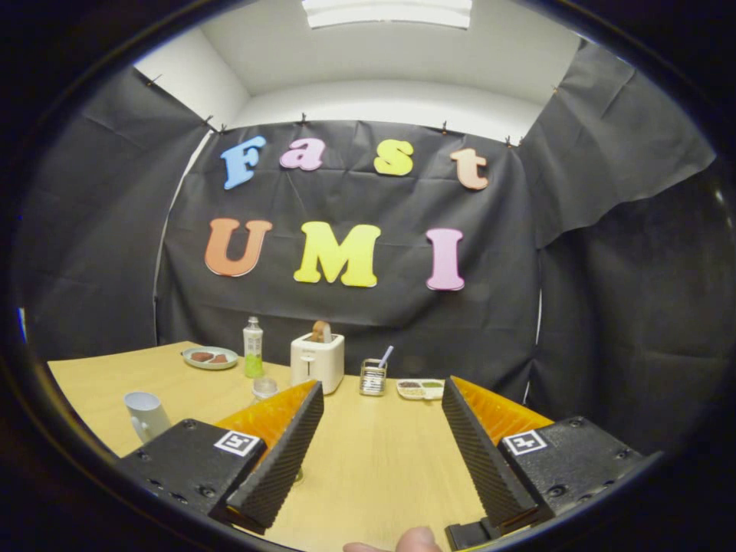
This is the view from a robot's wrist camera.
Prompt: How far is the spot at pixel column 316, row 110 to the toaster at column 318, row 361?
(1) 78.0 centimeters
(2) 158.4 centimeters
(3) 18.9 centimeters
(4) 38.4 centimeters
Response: (2) 158.4 centimeters

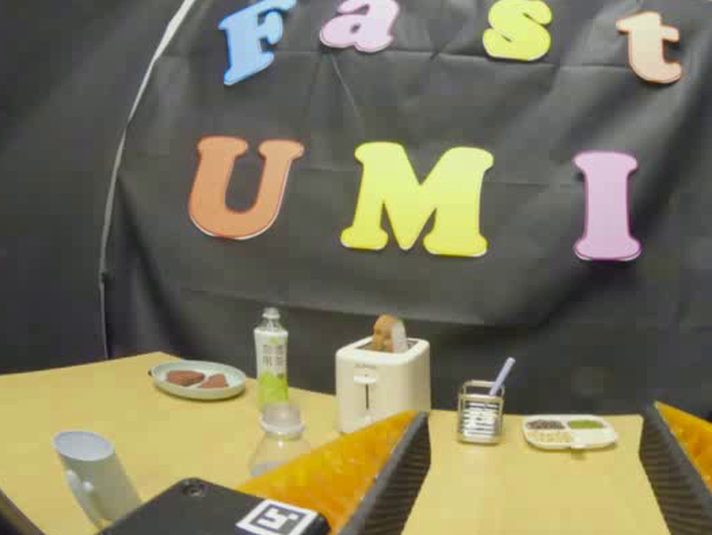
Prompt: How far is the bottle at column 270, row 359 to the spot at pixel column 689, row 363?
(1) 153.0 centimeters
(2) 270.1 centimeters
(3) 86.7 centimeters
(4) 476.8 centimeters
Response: (3) 86.7 centimeters

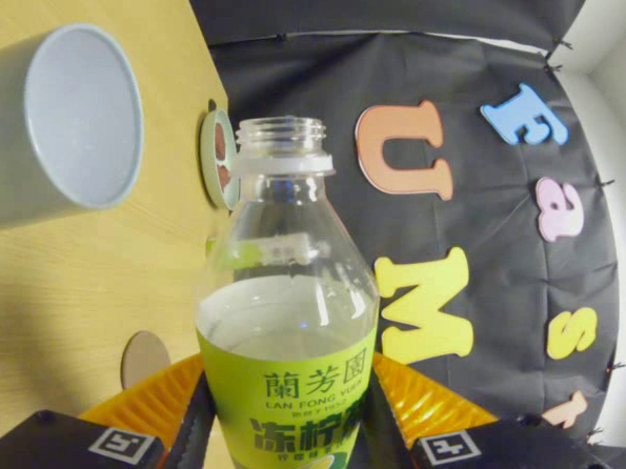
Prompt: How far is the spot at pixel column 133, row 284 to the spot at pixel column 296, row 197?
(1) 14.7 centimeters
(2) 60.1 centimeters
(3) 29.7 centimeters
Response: (3) 29.7 centimeters

